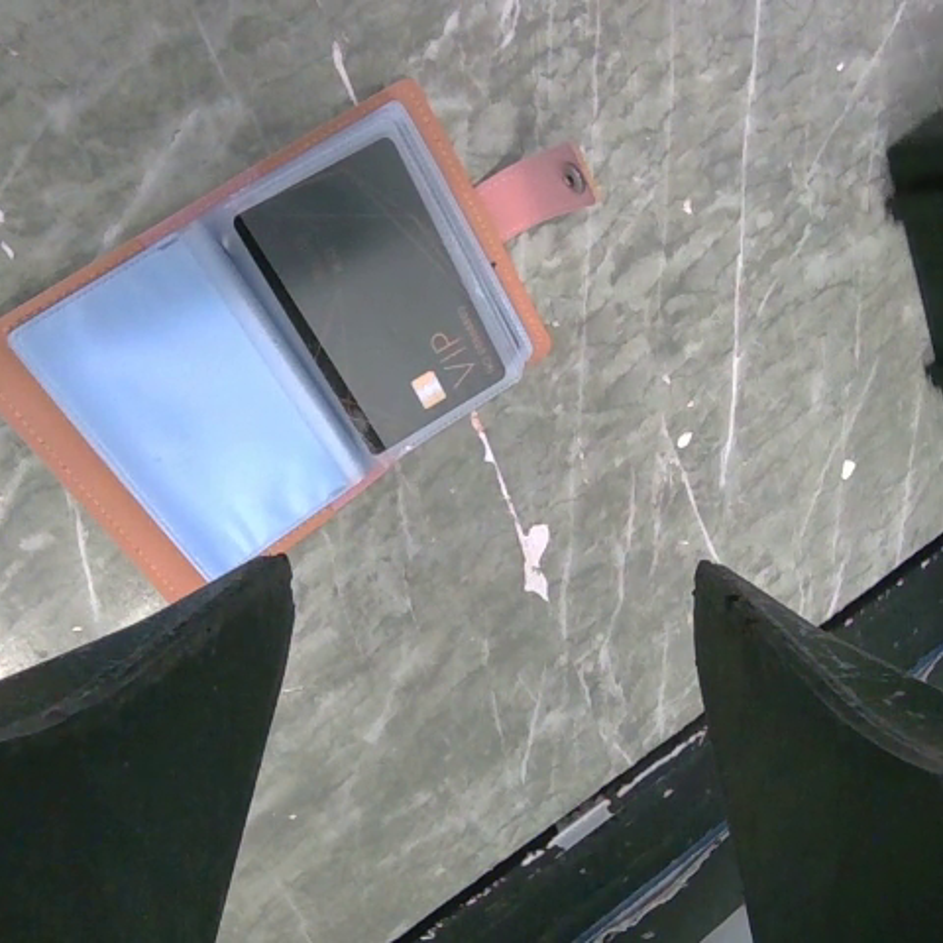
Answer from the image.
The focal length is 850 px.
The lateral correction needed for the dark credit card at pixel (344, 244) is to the left.
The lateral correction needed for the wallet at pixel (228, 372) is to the left.
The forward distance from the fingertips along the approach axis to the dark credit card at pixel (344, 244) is 13.6 cm.
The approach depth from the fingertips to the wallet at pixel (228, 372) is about 10.4 cm.
